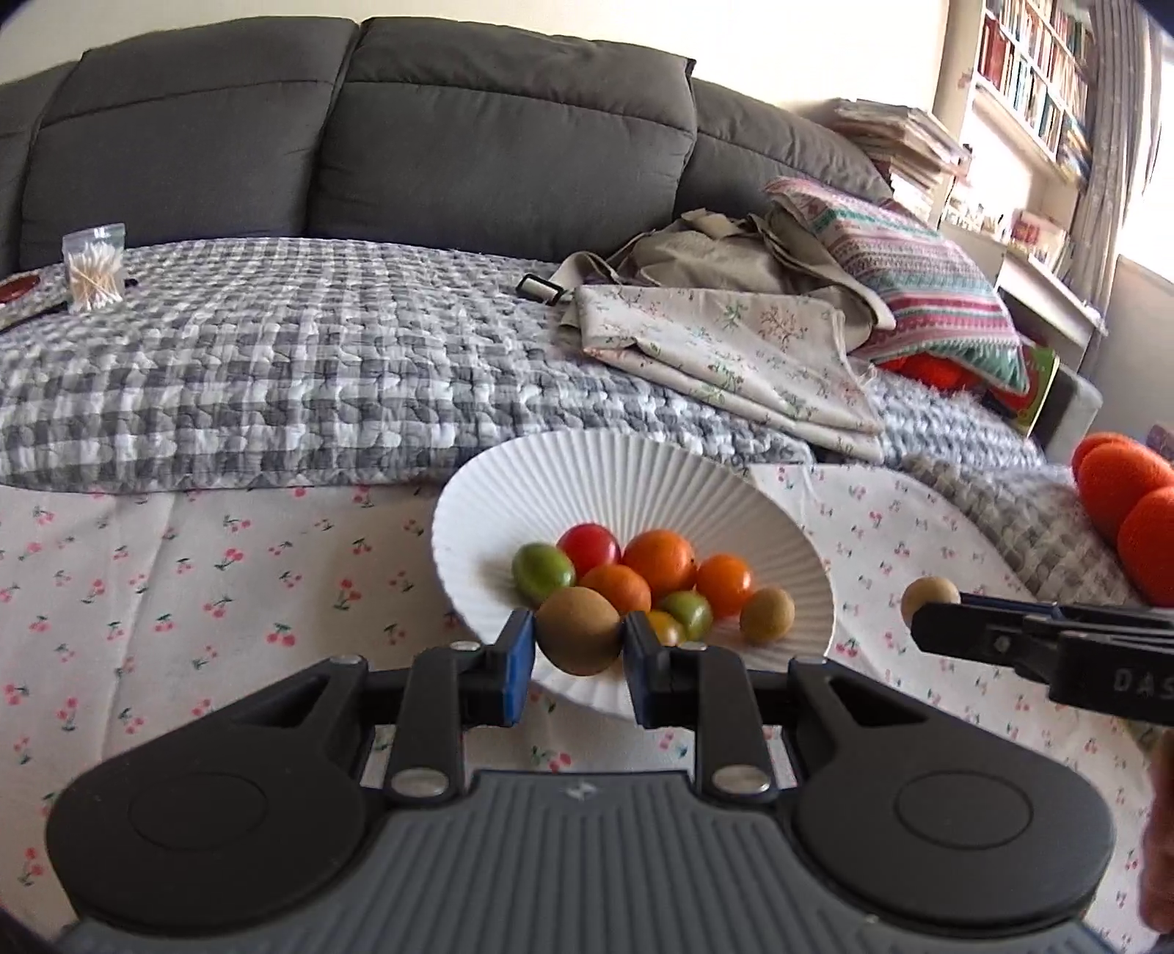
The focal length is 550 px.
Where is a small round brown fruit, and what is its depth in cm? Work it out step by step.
Location: (577, 624)
Edges: (578, 587), (578, 675)
Size in pixels = 675 - 587 = 88 px
Real size ≈ 2.4 cm
Depth = focal length · real size / size in pixels = 550 · 2.4 / 88 = 15.0 cm
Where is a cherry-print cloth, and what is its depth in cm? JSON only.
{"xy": [152, 610], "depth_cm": 21.2}
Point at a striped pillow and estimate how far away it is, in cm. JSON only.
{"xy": [943, 303], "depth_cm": 56.9}
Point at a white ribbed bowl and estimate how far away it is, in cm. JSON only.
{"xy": [540, 485], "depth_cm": 32.4}
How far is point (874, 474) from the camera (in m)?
0.439
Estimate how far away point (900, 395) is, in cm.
57.4
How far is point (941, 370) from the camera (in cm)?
65.8
